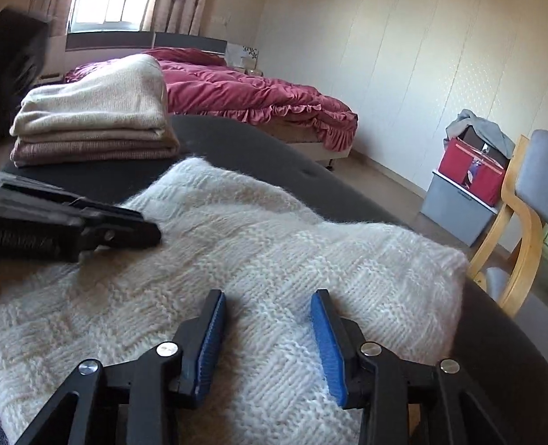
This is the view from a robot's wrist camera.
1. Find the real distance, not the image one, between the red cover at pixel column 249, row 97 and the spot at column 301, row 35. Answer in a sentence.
As the crow flies, the red cover at pixel column 249, row 97 to the spot at column 301, row 35 is 2.28 m.
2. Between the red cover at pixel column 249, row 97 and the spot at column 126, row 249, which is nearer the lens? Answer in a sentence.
Weighing the spot at column 126, row 249 against the red cover at pixel column 249, row 97 for camera distance, the nearer is the spot at column 126, row 249.
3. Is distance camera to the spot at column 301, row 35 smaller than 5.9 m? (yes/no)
yes
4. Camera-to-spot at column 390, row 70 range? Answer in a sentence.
The range from the camera to the spot at column 390, row 70 is 2.08 m.
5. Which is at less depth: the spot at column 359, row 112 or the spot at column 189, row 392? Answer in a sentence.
For the spot at column 359, row 112 versus the spot at column 189, row 392, closer to the camera is the spot at column 189, row 392.
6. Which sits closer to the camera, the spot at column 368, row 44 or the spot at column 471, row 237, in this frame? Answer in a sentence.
Looking at the spot at column 368, row 44 and the spot at column 471, row 237, what sits nearer the lens is the spot at column 471, row 237.
